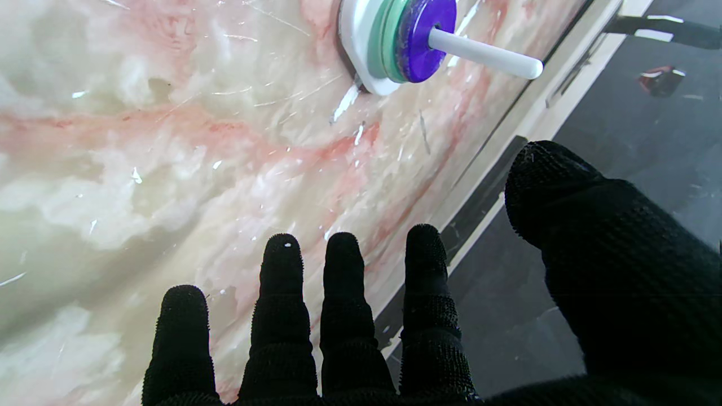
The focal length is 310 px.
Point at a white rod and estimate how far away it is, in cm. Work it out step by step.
Position in the image: (512, 62)
Opposite edges: (429, 38), (542, 72)
Span in pixels = sqrt((542 - 429)**2 + (72 - 38)**2) = 118 px
Real span ~ 6.8 cm
Depth = focal length * real span / span in pixels = 310 * 6.8 / 118 = 17.9 cm
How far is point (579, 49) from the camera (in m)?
0.598
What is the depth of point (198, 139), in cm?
14.5
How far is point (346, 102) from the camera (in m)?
0.214
